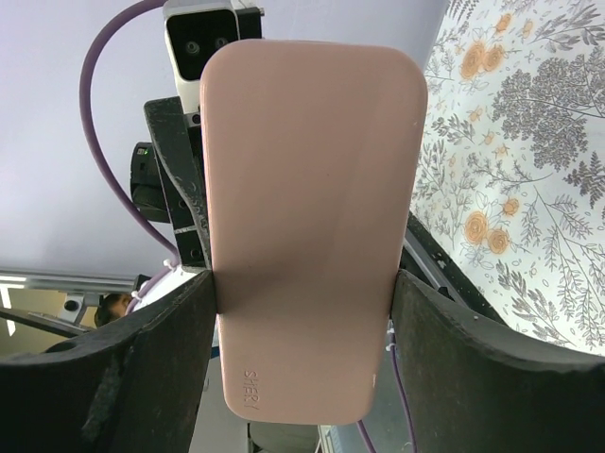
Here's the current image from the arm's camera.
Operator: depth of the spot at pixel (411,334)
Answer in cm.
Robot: 11.9 centimeters
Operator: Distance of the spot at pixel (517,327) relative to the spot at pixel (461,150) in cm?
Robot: 23.1 centimeters
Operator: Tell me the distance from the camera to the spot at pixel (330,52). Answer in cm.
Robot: 10.5 centimeters
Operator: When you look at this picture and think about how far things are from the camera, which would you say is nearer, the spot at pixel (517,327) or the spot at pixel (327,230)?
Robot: the spot at pixel (327,230)
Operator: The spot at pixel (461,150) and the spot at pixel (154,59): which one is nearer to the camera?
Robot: the spot at pixel (461,150)
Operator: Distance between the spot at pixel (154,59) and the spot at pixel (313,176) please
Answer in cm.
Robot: 61.0 centimeters
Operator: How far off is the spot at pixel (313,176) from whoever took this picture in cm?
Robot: 12.0 centimeters
